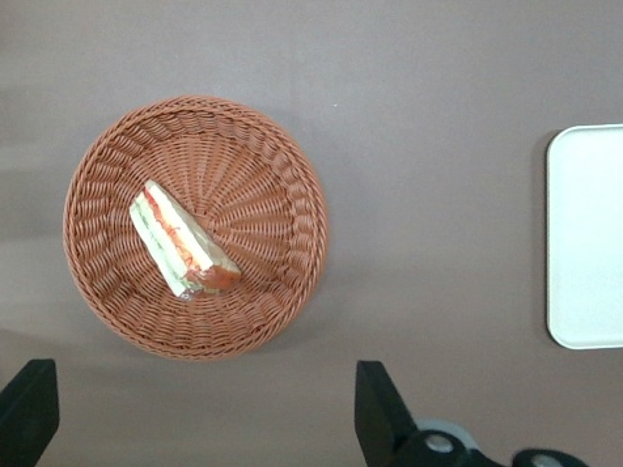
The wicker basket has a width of 29.2 centimetres.
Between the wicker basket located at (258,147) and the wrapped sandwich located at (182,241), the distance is 14.4 centimetres.
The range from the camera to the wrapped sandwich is 51.4 centimetres.
